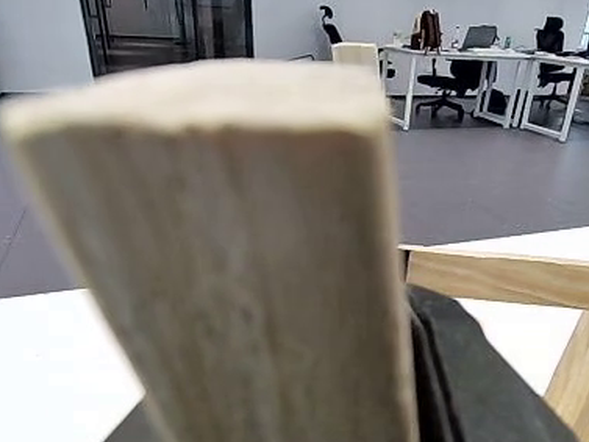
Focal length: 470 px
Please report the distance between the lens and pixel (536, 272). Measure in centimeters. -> 19.1 cm
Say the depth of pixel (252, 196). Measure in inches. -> 1.7 in
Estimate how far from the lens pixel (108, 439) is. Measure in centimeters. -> 6.4 cm
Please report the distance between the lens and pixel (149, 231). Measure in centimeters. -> 4.4 cm
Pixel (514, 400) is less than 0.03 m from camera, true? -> no
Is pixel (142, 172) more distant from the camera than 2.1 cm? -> yes
